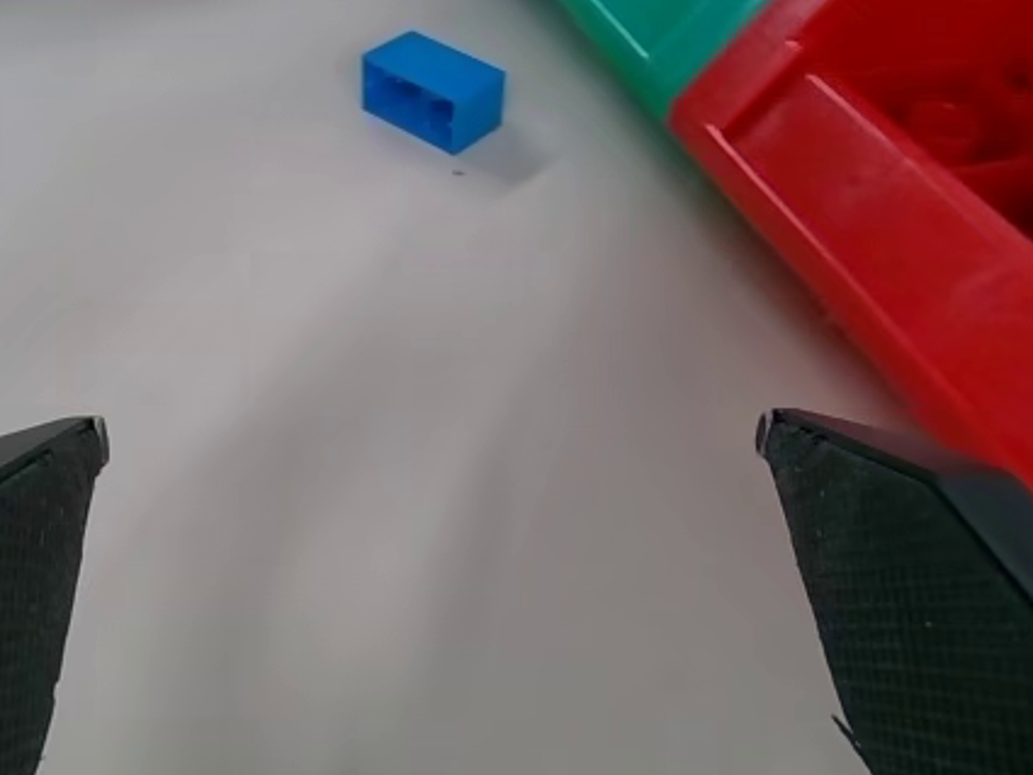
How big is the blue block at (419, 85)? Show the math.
Physical size ≈ 3.7 cm
Edges: (362, 59), (499, 122)
Apparent size = sqrt((499 - 362)^2 + (122 - 59)^2) = 151 px
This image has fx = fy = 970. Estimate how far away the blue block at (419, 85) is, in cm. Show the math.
Depth = focal length * physical size / apparent size = 970 * 3.7 / 151 = 23.8 cm
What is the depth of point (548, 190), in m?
0.228
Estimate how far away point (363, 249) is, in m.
0.215
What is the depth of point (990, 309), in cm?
14.7
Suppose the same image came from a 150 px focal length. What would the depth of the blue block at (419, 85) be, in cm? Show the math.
Depth = focal length * physical size / apparent size = 150 * 3.7 / 151 = 3.7 cm
